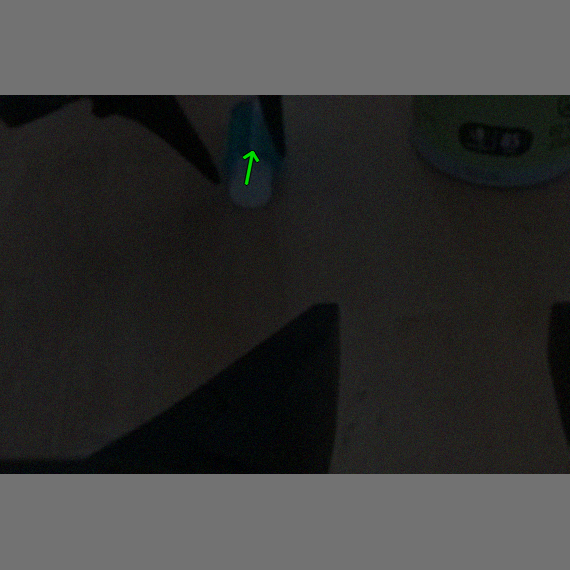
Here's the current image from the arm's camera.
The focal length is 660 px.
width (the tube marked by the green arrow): 3.1cm
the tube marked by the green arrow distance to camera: 36.8cm
